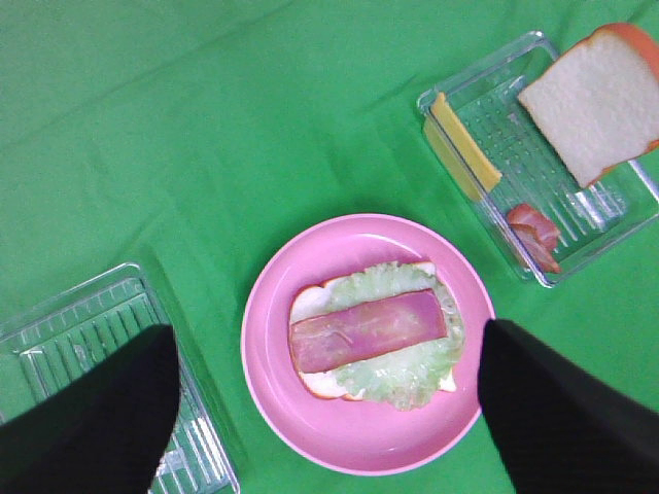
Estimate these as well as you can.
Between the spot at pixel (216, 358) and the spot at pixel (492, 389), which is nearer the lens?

spot at pixel (492, 389)

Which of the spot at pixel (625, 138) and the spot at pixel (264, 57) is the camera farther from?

spot at pixel (264, 57)

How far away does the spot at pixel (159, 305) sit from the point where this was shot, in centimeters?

43.4

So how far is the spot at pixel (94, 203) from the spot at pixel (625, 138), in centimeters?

45.1

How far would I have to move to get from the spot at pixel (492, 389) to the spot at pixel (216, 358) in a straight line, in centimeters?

35.4

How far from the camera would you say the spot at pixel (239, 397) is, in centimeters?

42.8

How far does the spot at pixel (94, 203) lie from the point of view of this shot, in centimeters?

45.6

